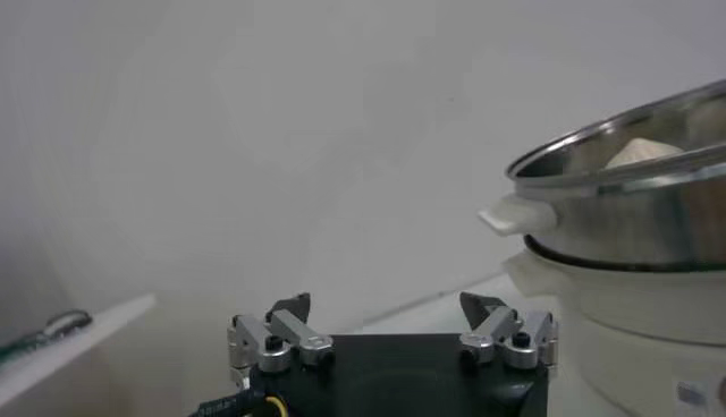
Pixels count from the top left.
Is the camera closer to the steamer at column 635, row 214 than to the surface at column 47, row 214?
yes
